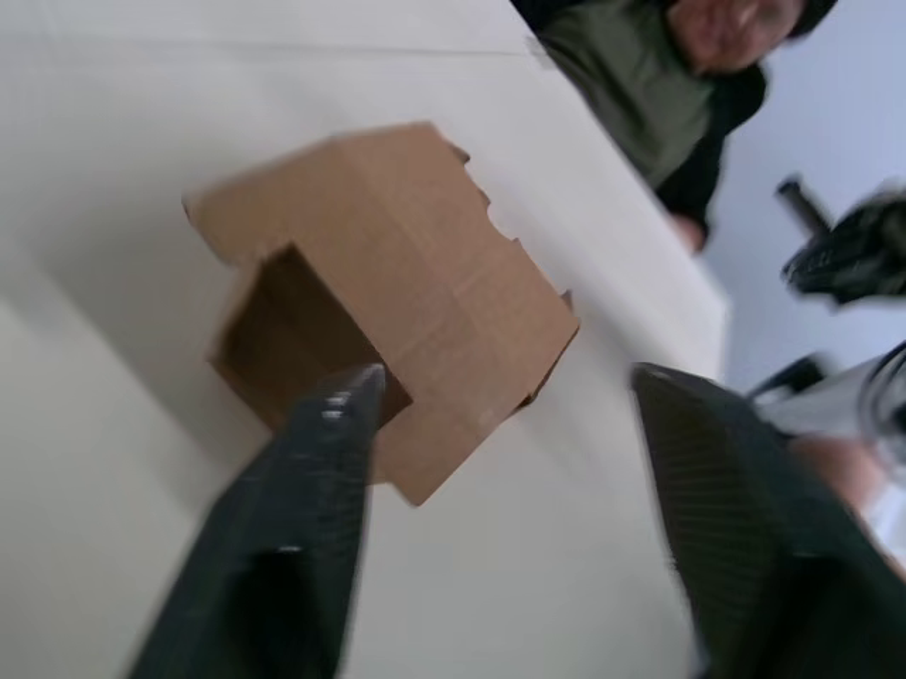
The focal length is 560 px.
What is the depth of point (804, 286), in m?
0.258
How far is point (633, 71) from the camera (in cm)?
96.3
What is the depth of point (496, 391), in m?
0.171
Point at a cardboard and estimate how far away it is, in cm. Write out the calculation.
Position in the image: (373, 255)
Edge pixels: (276, 163), (469, 453)
Apparent size = √((469 - 276)² + (453 - 163)²) = 348 px
Real size ≈ 9.9 cm
Depth = focal length · real size / apparent size = 560 · 9.9 / 348 = 15.9 cm
